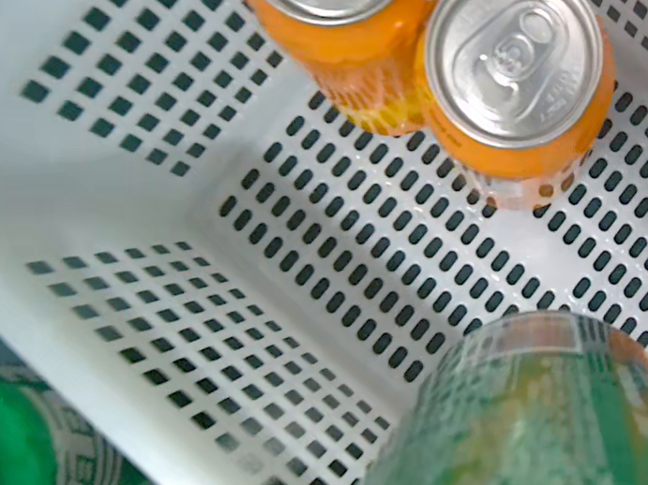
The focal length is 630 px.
- Range to point x=251, y=257?
- 329 millimetres
- please estimate depth for point x=67, y=194
- 284 millimetres
- which one is more distant point x=410, y=80 or point x=135, y=152
- Point x=135, y=152
- Point x=381, y=108 — depth?
- 255 millimetres
